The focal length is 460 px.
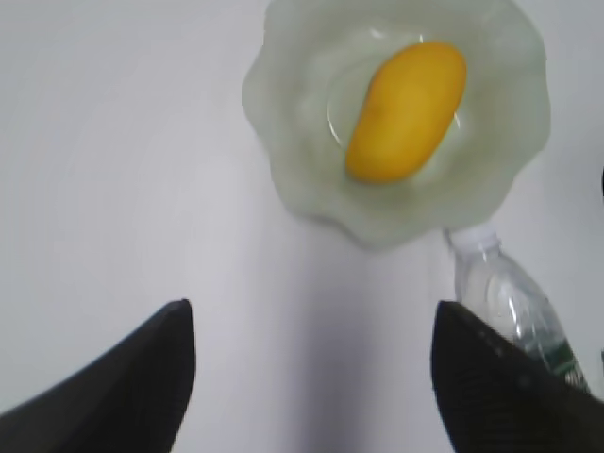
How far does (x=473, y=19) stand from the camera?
0.338m

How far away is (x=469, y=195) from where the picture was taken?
1.098 feet

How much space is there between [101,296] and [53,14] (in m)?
0.221

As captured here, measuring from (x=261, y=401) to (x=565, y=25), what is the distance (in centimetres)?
38.3

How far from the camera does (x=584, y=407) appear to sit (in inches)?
2.87

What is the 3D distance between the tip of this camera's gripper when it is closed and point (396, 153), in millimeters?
223

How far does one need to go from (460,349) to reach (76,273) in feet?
1.074

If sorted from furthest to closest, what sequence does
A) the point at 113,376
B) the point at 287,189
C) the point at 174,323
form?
the point at 287,189
the point at 174,323
the point at 113,376

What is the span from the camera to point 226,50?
365mm

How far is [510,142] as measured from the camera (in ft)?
1.081

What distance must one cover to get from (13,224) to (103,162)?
81 millimetres

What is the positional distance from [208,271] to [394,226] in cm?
14.7

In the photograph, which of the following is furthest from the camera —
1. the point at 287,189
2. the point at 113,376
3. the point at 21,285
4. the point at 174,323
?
the point at 21,285

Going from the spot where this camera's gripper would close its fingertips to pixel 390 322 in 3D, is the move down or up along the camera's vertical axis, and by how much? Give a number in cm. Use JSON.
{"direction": "down", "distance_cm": 5.2}

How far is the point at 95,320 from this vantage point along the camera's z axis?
35.5 cm

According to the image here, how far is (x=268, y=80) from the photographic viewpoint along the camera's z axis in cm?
31.9

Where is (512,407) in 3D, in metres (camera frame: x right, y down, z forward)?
(0.035, 0.033, 0.078)

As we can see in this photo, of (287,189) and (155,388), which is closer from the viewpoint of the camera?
(155,388)

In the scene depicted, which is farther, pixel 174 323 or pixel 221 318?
pixel 221 318

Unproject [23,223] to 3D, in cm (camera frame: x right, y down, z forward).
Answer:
(-21.1, 1.0, 35.5)

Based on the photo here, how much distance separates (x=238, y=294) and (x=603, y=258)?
0.950 ft

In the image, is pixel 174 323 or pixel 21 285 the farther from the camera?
pixel 21 285

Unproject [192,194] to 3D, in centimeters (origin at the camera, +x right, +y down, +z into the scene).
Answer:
(-8.5, -1.2, 36.0)

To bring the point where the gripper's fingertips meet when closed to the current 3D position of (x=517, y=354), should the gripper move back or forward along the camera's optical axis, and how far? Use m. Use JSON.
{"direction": "back", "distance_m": 0.028}

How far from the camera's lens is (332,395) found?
0.360 m

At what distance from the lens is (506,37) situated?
33.2cm

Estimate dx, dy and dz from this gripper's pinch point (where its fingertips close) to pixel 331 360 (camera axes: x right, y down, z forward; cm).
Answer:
(2.0, 8.1, 24.0)
